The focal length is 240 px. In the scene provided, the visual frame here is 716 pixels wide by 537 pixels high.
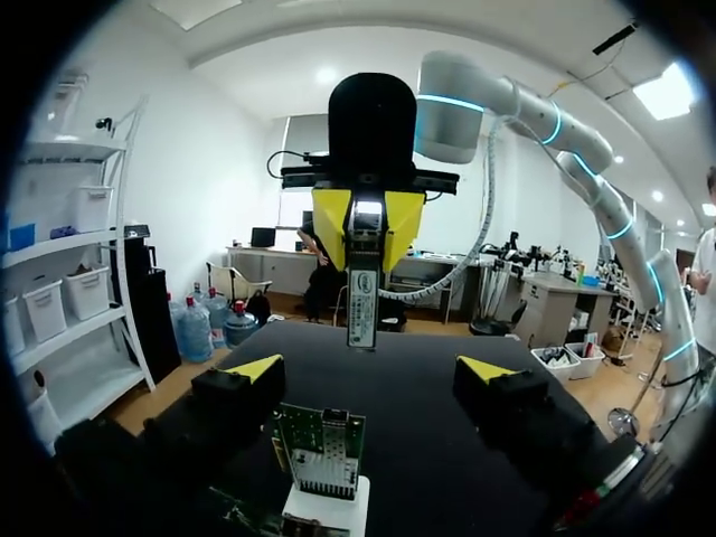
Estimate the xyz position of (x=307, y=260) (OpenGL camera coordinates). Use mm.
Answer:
(-821, 177, -3048)

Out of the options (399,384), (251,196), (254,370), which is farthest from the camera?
(251,196)

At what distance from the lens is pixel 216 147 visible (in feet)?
6.00

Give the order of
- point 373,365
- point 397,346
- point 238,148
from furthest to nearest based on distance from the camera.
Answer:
point 238,148, point 397,346, point 373,365

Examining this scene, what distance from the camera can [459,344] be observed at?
53.4 cm

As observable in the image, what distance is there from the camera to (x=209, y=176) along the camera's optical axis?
1.86m

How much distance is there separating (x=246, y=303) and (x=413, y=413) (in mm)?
1940

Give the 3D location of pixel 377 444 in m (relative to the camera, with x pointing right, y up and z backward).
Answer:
(0.011, -0.221, -0.245)

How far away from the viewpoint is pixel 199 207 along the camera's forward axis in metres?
1.82

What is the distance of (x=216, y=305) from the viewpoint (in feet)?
5.16

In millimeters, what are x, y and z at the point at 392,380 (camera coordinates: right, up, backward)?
(41, -192, -389)

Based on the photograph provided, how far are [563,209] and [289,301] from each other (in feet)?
13.21

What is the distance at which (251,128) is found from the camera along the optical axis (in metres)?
2.30

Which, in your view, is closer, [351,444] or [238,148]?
[351,444]

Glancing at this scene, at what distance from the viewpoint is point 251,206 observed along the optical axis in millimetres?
2731

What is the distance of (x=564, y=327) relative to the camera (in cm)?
142.7

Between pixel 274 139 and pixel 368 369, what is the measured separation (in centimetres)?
337.5

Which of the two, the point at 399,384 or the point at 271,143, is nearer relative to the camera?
the point at 399,384

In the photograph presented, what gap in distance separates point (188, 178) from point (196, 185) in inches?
5.37

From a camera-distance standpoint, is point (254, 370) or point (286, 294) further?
point (286, 294)

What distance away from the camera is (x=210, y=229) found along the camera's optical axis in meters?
2.05

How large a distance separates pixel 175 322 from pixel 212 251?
1.07m

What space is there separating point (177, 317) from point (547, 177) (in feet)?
14.21
